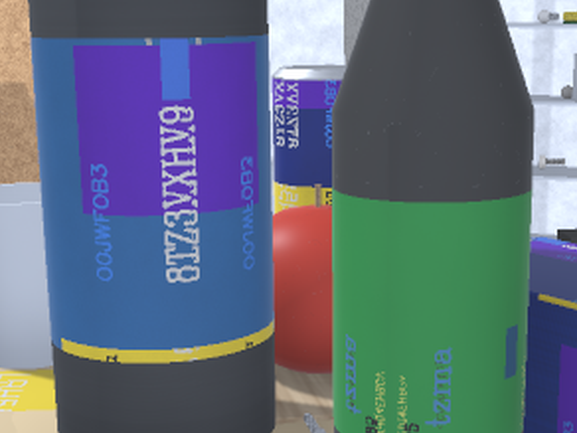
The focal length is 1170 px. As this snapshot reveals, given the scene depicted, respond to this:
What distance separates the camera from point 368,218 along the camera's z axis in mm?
334

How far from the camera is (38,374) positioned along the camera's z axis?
0.551 m

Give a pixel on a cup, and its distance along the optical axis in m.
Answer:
(6, 271), 0.546 m

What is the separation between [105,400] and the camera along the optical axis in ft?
1.415

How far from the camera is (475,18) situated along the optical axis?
0.327 m

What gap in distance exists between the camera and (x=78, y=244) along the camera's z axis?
42.5 cm

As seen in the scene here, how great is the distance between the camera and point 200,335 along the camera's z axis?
16.79 inches

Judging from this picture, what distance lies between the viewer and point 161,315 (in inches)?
16.60
